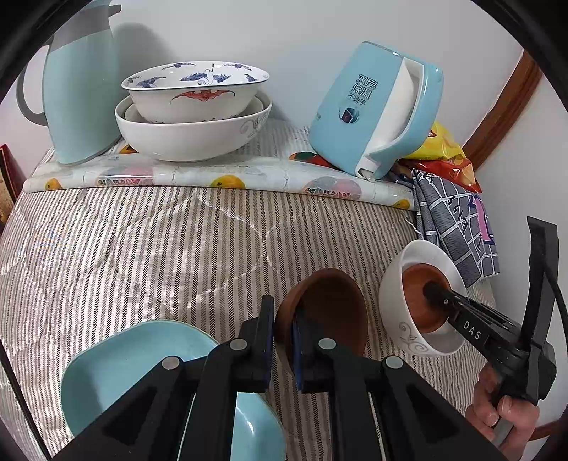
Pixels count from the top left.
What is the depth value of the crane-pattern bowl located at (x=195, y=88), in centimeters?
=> It's about 14.1 cm away.
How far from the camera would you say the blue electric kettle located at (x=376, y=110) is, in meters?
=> 0.211 m from the camera.
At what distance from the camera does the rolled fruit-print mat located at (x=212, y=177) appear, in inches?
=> Approximately 8.4 in.
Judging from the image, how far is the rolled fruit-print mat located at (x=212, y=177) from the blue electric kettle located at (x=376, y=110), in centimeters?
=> Looks like 21.1 cm.
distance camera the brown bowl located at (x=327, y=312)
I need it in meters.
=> 0.138 m or so.
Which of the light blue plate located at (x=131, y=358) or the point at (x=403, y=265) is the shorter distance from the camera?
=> That's the light blue plate located at (x=131, y=358).
